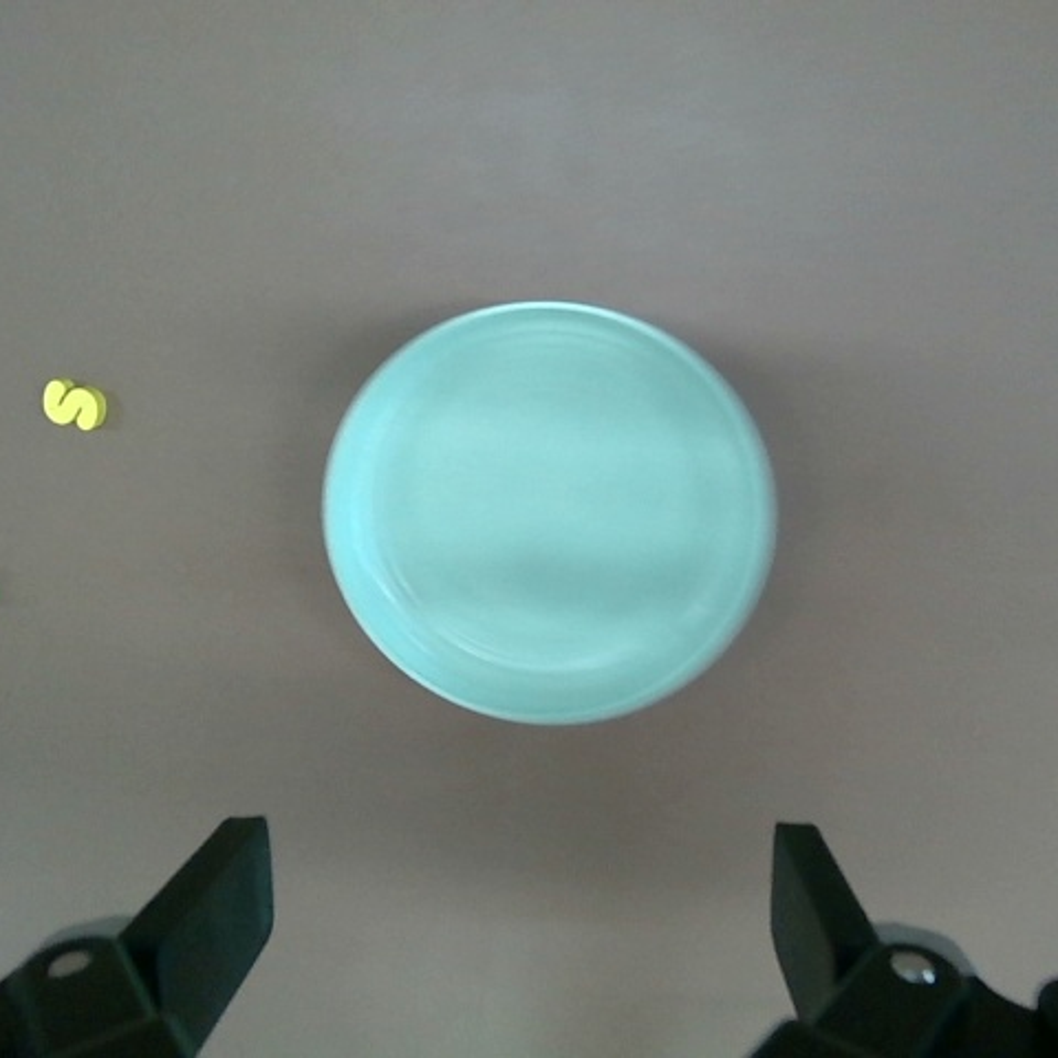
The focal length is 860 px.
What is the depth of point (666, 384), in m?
0.380
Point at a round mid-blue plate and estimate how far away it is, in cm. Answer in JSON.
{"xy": [549, 483], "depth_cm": 39.9}
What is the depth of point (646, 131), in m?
0.356
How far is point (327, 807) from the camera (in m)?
0.463
